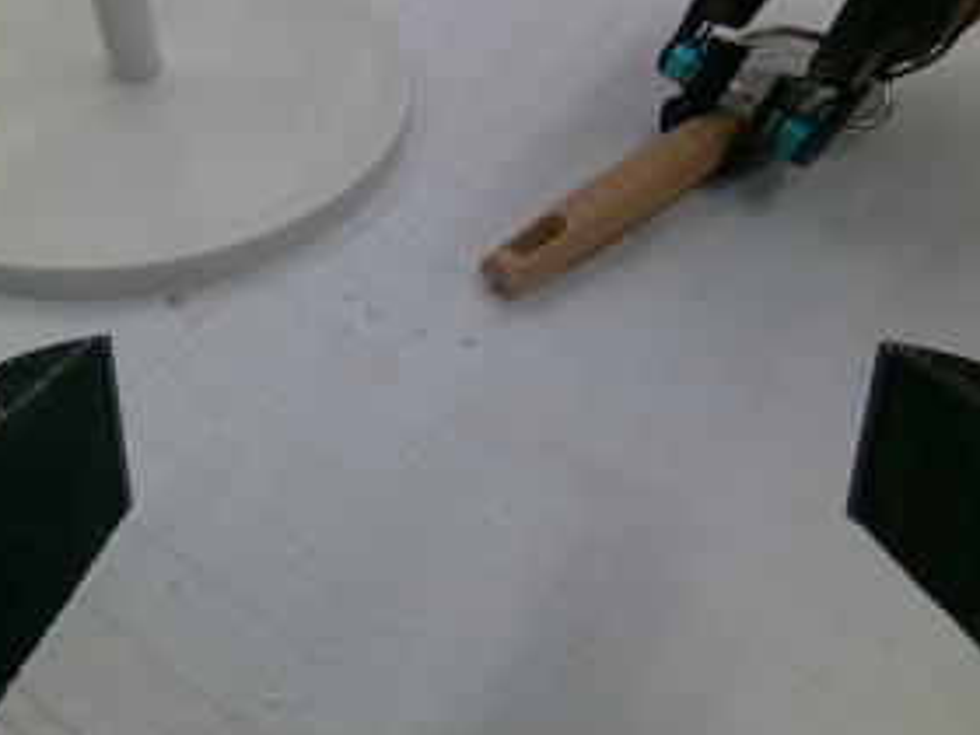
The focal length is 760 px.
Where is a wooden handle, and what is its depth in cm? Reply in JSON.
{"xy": [631, 190], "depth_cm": 25.2}
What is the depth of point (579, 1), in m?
0.370
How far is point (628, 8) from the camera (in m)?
0.368
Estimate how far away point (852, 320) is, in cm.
24.6
